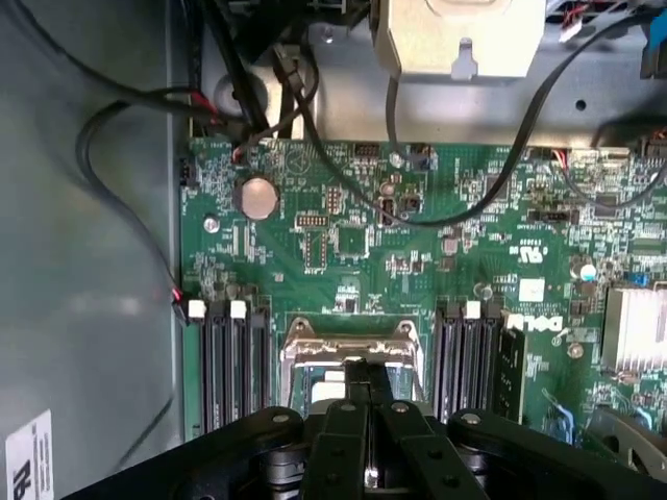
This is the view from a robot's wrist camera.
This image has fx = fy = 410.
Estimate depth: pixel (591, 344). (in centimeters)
22.0 centimeters
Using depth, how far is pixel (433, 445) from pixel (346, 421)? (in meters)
0.023 meters
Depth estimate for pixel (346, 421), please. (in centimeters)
10.1 centimeters
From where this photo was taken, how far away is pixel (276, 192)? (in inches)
8.1 inches
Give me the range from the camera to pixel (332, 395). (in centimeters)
21.3 centimeters
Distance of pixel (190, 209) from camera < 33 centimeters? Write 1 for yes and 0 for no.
1
